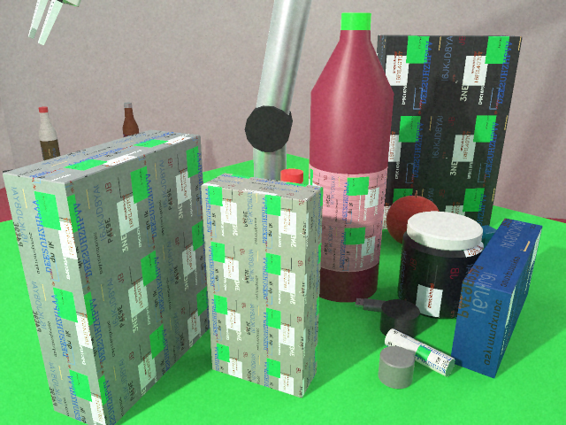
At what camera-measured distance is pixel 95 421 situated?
379mm

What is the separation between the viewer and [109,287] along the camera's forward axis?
35.5cm

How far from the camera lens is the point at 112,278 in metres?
0.357

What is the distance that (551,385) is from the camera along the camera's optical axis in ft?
1.411

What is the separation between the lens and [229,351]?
1.412 ft

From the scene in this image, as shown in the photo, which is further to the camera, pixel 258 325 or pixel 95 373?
pixel 258 325

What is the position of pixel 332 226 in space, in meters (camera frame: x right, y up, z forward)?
(0.054, -0.015, 0.527)

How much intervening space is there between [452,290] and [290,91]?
364 millimetres

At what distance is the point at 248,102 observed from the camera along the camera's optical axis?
3.127m

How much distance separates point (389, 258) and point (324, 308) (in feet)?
0.532

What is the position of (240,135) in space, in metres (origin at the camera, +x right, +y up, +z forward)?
(-0.288, 0.514, 3.220)

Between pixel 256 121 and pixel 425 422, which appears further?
pixel 256 121

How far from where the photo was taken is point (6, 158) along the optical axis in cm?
355.5

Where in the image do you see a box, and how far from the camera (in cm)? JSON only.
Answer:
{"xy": [263, 279], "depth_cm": 38.7}

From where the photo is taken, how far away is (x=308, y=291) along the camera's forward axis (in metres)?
0.383

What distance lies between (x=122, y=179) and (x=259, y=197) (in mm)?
101

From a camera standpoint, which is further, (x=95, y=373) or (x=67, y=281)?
(x=95, y=373)

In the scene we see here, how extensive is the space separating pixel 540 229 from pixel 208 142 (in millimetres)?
2903
